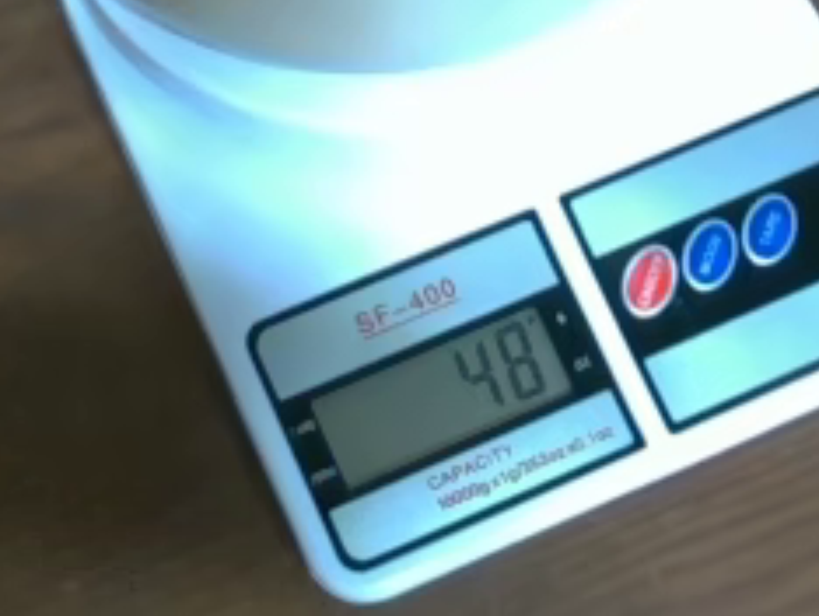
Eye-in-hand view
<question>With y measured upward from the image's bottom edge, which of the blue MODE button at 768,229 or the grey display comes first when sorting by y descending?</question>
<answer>the blue MODE button</answer>
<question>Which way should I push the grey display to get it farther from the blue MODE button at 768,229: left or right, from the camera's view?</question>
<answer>left</answer>
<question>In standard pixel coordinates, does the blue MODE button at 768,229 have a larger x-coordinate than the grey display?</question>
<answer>yes</answer>
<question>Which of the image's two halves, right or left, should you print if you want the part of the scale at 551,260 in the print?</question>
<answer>right</answer>
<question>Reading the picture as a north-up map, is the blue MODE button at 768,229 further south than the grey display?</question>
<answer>no</answer>
